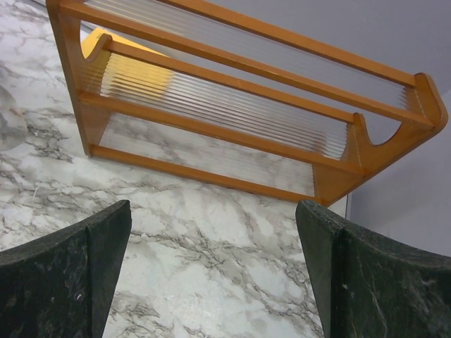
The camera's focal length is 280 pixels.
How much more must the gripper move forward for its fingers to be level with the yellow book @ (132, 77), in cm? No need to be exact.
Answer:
In the pointing direction, the distance still to close between the jaws and the yellow book @ (132, 77) is 33 centimeters.
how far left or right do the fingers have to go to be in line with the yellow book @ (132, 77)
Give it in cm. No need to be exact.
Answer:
The horizontal offset in the image from the tool tip to the yellow book @ (132, 77) is 15 centimeters to the left.
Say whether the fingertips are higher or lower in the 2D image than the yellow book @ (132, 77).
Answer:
In the 2D image, the fingertips appear lower than the yellow book @ (132, 77).
